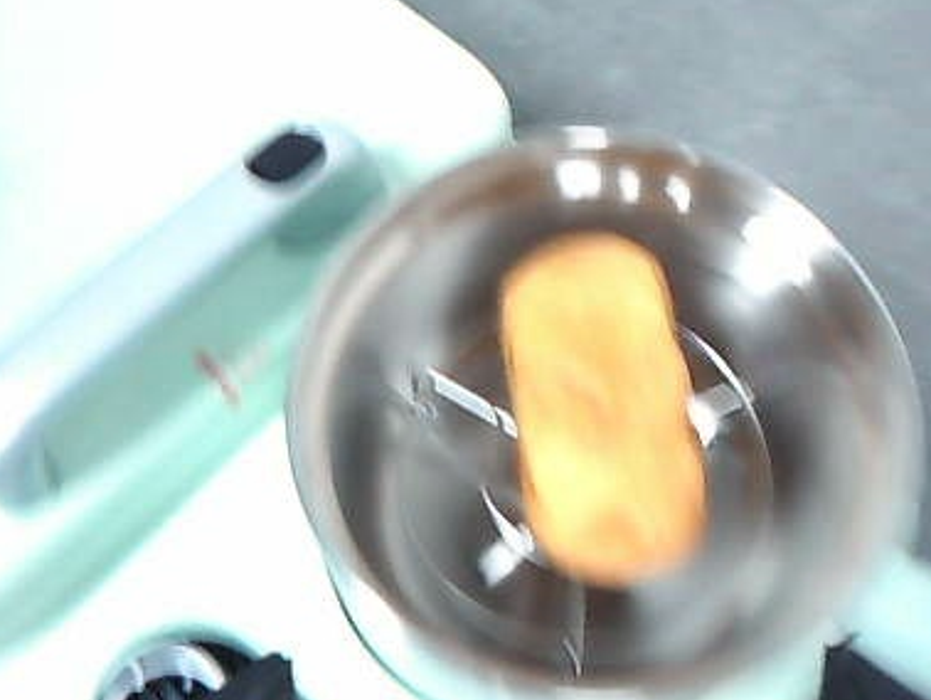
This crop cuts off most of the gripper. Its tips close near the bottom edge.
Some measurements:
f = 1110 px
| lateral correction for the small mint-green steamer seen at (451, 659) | Left. |
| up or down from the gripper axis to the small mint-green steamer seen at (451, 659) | Down. |
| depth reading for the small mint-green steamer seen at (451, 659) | 0.241 m. |
